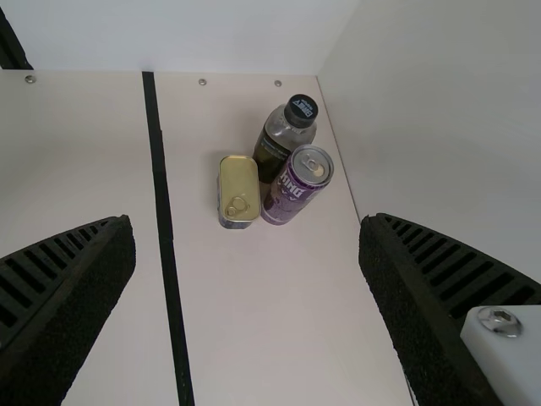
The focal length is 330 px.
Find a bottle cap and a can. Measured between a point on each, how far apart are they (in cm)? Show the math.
Bottle cap: pixel (301, 110), depth ~ 40.0 cm
Can: pixel (307, 172), depth ~ 38.8 cm
Difference across the image ~ 7.7 cm
Depth difference = 40.0 - 38.8 = 1.2 cm
Distance = sqrt(difference across the image**2 + depth difference**2) = sqrt(7.7**2 + 1.2**2) = 7.8 cm
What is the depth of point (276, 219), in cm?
49.4
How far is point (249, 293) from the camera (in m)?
0.47
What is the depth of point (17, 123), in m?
0.46
